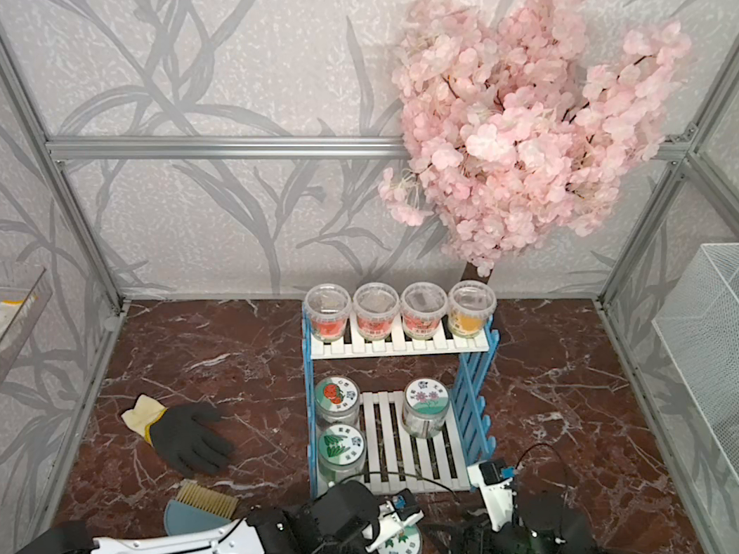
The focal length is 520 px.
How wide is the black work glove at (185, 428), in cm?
13.2
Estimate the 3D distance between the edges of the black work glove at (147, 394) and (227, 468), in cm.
23.8
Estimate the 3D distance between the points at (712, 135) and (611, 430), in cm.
56.6
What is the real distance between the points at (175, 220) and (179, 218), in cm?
1.4
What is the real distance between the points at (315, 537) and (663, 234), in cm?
96.6
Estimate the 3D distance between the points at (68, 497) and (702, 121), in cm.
131.2
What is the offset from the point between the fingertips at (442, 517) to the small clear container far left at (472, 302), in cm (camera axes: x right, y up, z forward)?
3.8, 32.6, -3.1
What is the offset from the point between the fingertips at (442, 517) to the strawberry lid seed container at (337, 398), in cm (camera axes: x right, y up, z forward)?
-16.1, 16.7, 13.8
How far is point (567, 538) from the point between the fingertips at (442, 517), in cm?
23.1
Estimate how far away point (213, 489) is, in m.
0.926
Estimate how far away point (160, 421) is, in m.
1.008
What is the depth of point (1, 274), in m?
0.885
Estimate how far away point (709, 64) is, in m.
0.868
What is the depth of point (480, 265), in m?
0.941
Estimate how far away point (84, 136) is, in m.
0.956
